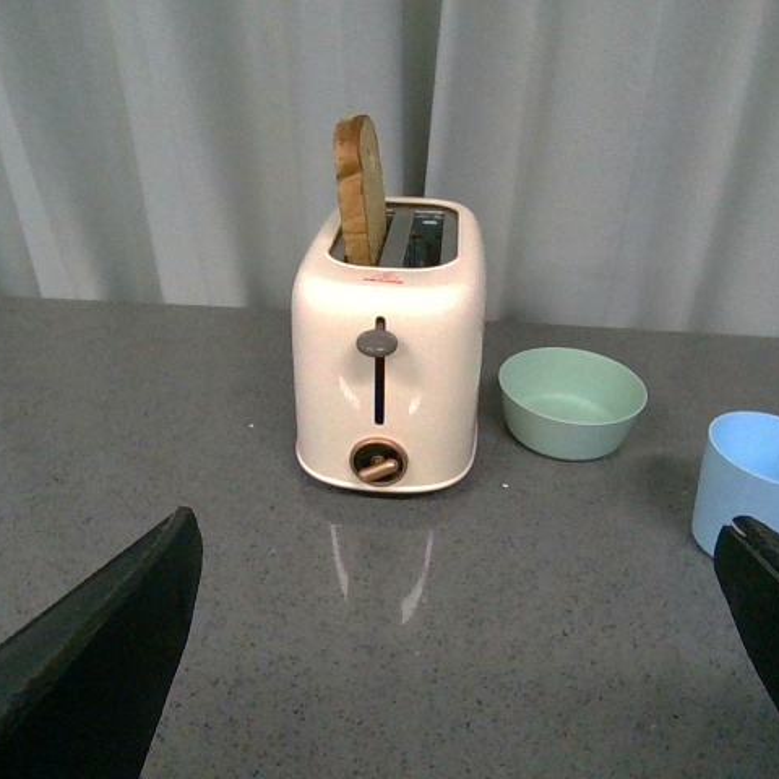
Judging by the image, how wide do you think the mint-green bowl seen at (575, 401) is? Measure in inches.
4.5 inches.
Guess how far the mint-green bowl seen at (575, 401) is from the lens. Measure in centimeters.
58.4 centimeters.
